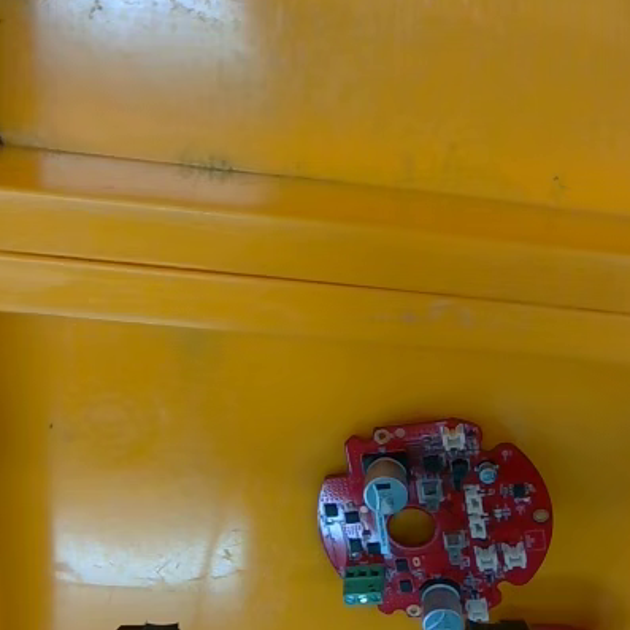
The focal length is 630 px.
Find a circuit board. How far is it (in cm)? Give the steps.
Pixel: (434, 521)
Opposite edges: (319, 519), (551, 519)
Size in the image = 551 - 319 = 232 px
Real size ≈ 9.1 cm
Depth = focal length · real size / size in the image = 630 · 9.1 / 232 = 24.7 cm
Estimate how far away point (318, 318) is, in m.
0.161
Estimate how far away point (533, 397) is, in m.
0.240
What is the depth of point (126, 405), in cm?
23.5
